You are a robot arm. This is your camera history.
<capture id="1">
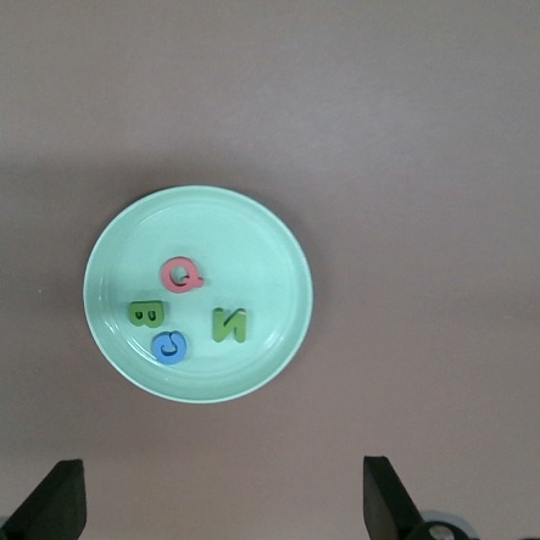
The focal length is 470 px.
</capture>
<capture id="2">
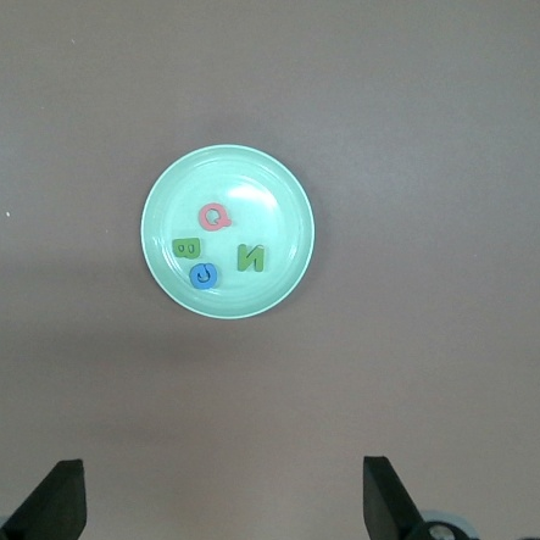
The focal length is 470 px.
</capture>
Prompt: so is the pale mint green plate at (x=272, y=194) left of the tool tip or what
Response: nope

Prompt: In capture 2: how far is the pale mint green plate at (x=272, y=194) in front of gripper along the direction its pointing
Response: Ignoring sideways offset, the pale mint green plate at (x=272, y=194) is ahead of the fingertips along the tool axis by 402 mm.

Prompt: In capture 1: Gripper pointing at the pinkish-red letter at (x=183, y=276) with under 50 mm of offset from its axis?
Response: nope

